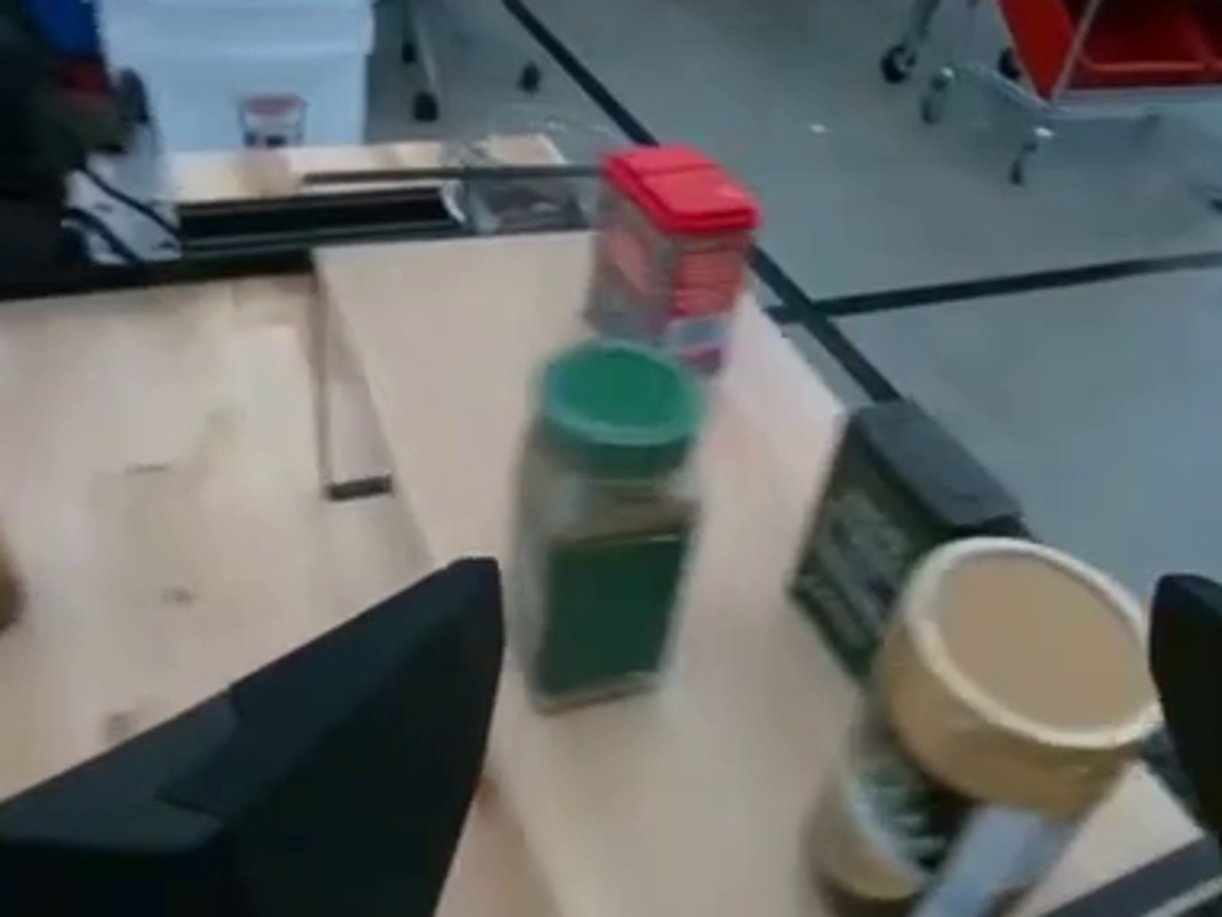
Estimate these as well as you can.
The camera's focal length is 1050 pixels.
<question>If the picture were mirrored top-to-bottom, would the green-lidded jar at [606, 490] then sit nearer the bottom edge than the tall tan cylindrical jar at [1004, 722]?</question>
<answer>Yes</answer>
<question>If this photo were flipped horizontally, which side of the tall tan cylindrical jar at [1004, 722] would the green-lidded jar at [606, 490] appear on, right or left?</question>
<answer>Right</answer>
